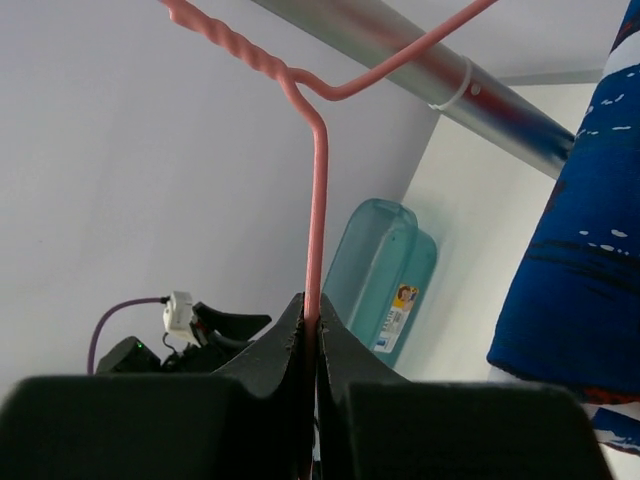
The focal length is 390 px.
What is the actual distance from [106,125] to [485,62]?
66.5 centimetres

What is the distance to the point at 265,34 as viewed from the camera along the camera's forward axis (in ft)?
2.36

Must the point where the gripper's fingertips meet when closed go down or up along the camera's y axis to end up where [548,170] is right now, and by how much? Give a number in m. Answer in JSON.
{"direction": "up", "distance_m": 0.056}

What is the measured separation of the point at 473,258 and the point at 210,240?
51.5cm

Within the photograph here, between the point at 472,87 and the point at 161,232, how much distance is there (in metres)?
0.74

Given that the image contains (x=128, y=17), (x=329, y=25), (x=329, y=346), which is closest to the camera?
(x=329, y=346)

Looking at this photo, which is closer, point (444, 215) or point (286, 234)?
point (444, 215)

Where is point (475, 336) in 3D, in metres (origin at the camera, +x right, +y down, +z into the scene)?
(0.226, 0.135, 0.566)

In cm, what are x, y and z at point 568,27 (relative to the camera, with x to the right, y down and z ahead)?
(28.7, -24.9, 44.7)

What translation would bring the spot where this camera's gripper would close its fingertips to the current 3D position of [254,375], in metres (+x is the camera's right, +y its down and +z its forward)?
(-0.009, 0.005, -0.075)

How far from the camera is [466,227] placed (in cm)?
64.3

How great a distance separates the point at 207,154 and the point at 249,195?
116 mm

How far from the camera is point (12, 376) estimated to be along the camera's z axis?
0.80m

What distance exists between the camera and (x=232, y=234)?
83.0 cm

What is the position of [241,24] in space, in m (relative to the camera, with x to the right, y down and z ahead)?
(-0.142, -0.397, 0.704)

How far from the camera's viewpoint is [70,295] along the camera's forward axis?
30.69 inches

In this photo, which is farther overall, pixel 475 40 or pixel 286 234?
pixel 286 234

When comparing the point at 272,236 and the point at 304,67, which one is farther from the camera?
the point at 272,236

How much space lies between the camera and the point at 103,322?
811 mm

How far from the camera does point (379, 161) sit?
86.9 cm

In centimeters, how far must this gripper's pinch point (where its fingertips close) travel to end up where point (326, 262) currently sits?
76.7

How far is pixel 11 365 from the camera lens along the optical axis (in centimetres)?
79.3

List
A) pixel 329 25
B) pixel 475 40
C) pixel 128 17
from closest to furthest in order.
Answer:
pixel 329 25, pixel 475 40, pixel 128 17

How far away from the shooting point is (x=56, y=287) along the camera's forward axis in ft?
2.52

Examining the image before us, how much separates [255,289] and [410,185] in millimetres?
410

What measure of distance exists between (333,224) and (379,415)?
2.813 ft

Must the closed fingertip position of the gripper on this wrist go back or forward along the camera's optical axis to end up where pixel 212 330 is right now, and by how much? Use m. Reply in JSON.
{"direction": "forward", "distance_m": 0.448}
